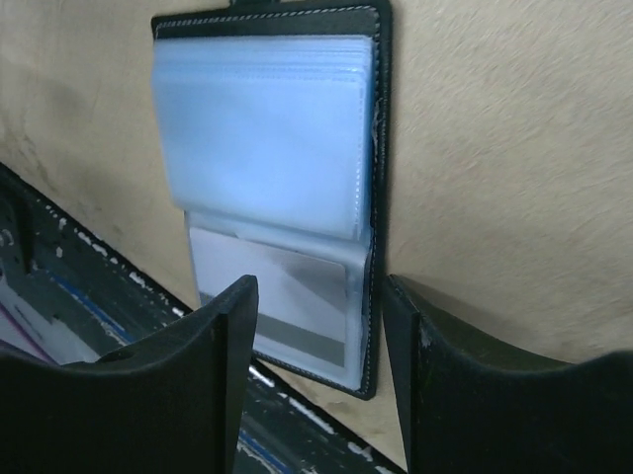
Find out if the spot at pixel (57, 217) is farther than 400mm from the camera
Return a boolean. False
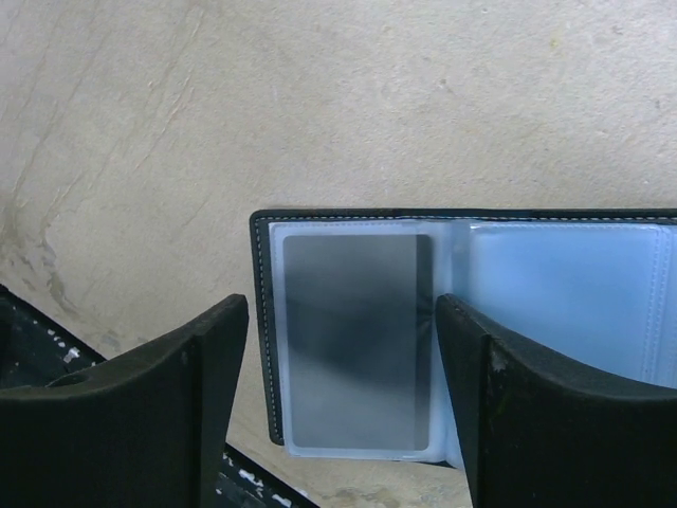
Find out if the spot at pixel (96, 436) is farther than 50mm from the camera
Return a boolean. True
